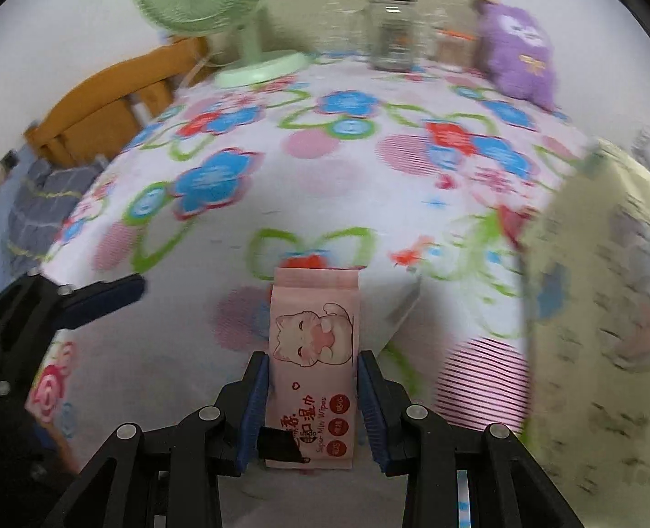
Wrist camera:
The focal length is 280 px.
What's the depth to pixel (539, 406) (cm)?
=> Somewhere near 8.9 centimetres.
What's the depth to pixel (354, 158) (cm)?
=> Somewhere near 21.9 centimetres.
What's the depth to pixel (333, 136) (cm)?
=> Somewhere near 24.2 centimetres.
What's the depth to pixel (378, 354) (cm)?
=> Somewhere near 13.1 centimetres.
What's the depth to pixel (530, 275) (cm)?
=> Somewhere near 12.5 centimetres.
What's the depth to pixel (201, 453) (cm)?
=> Somewhere near 5.5 centimetres.
